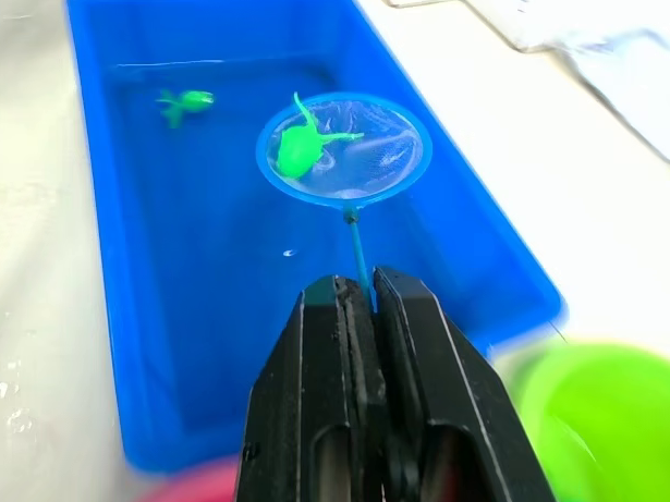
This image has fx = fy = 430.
What is the depth value of the spot at (288,70) in inches?
around 13 inches
From this vantage point, how far off is the spot at (461,255) in inches?
around 10 inches
How far is the spot at (413,247) from me, looking through this camera in inches?
around 11 inches
How far from the camera would you say the spot at (361,102) is in inches?
around 8 inches
Are the camera and the spot at (486,46) separated by more than 46 inches? (Y/N)
N
Tell me the distance from the viewpoint to the spot at (86,393). In inches, please.
around 9 inches
How far from the camera would you say the spot at (617,144) is in inches?
around 17 inches
How long would a straight line from the spot at (288,70) to the spot at (617,144) be in inches?
around 13 inches
